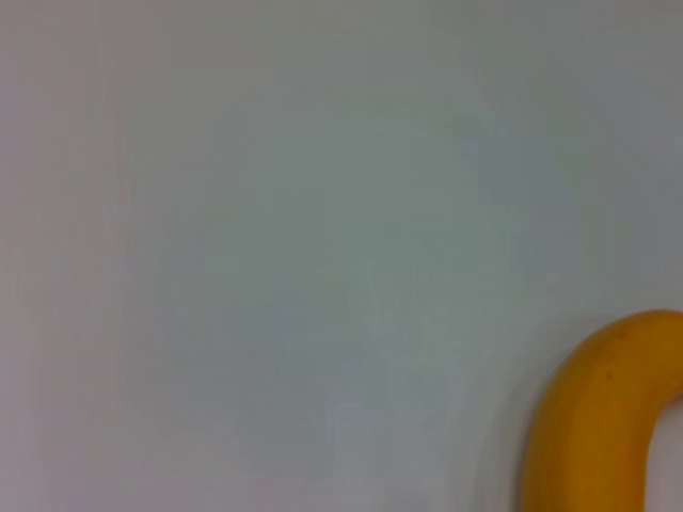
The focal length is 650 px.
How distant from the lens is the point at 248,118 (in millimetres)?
284

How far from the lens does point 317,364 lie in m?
0.239

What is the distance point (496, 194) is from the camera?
297 millimetres

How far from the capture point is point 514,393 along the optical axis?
9.96 inches

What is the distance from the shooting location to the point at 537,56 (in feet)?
1.141

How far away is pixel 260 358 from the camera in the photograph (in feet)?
0.771

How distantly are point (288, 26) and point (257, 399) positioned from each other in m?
0.184

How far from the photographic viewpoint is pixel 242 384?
0.752 feet

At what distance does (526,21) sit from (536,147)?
8.7cm

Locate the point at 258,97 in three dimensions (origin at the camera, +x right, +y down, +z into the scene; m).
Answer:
(-0.034, -0.072, 0.291)

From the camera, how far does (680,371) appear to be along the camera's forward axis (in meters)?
0.246

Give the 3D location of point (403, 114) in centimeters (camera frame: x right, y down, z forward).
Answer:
(3.3, -6.9, 31.1)

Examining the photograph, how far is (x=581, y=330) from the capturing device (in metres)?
0.274

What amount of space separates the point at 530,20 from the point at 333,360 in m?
0.233

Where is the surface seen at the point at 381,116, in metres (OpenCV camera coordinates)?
(0.022, -0.067, 0.308)
